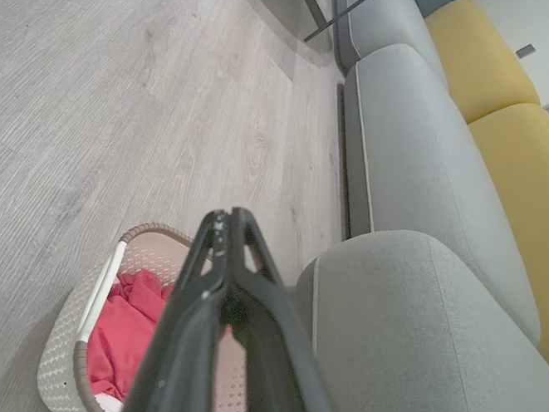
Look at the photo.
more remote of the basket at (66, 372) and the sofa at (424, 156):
The sofa.
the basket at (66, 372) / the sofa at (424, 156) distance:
1090 millimetres.
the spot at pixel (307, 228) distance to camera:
1103 millimetres.
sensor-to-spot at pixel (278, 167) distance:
1106 millimetres.
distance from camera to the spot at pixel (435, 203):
1097 millimetres.
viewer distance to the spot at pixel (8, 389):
434 millimetres.
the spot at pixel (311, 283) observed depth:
808 millimetres.
